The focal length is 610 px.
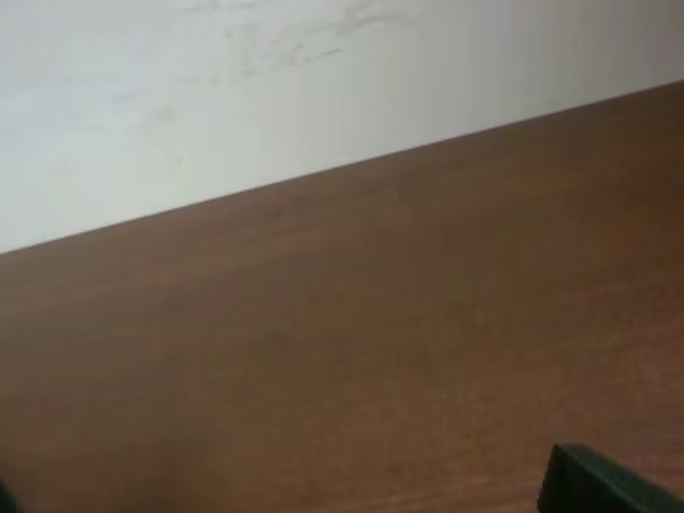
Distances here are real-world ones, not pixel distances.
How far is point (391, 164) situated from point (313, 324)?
24.9cm

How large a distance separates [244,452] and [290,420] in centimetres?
3.1

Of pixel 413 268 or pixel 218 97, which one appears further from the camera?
pixel 218 97

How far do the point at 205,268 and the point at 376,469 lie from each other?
10.04 inches

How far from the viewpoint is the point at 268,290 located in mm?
454

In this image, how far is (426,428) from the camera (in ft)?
1.047

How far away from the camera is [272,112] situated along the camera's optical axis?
1.933 ft

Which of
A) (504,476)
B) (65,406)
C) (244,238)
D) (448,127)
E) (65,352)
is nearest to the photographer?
(504,476)

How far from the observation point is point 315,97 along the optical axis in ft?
1.933

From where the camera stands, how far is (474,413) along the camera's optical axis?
32.3 cm

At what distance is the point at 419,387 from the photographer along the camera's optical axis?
34.5cm

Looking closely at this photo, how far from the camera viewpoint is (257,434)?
33.2 centimetres

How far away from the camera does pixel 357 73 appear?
584 millimetres

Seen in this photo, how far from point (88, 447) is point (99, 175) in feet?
1.084

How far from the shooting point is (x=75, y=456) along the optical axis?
0.338 m

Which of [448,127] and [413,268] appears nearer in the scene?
[413,268]

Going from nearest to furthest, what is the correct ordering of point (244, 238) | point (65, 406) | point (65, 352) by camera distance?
point (65, 406), point (65, 352), point (244, 238)

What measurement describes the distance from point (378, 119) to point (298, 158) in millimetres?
88

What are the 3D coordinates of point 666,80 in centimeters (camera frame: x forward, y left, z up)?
(64.0, -31.3, 17.2)

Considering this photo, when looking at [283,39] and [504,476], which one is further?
[283,39]

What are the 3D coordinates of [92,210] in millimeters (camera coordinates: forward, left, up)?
(606, 263, 48)

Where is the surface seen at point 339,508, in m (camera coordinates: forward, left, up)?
(0.286, 0.002, -0.118)

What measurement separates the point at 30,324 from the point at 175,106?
0.245 meters
